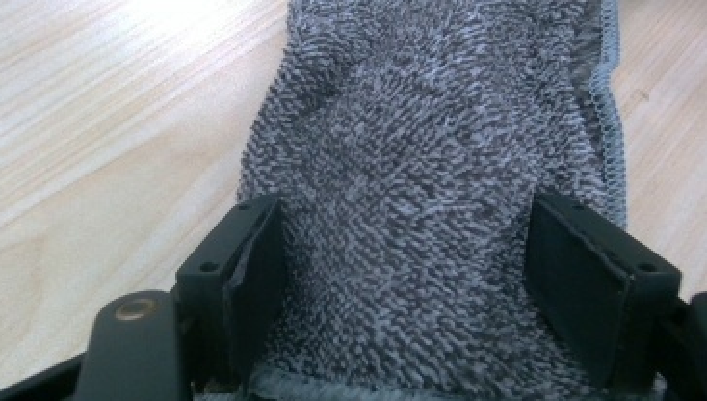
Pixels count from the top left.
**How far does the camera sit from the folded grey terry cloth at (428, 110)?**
9.6 centimetres

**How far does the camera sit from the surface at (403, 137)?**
9.5 centimetres

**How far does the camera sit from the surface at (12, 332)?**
11.5 centimetres

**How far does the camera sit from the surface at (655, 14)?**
15.9 centimetres

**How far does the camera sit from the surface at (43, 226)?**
12.8 centimetres

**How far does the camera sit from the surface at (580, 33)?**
11.3 centimetres

